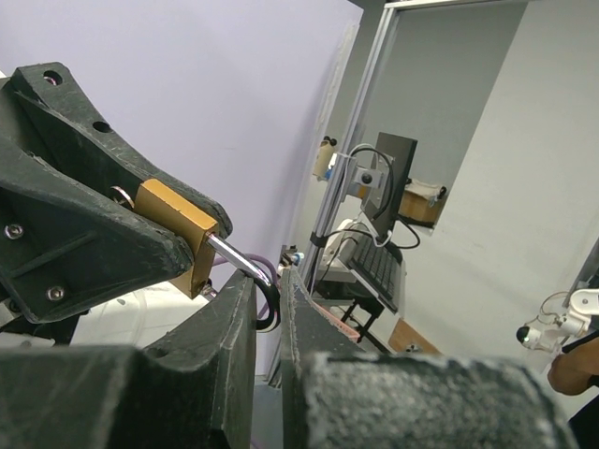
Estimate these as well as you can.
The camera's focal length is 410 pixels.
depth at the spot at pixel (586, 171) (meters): 2.05
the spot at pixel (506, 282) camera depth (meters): 2.33
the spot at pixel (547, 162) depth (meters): 2.22
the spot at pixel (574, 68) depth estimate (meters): 2.16
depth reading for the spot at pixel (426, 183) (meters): 2.92
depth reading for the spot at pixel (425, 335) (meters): 2.73
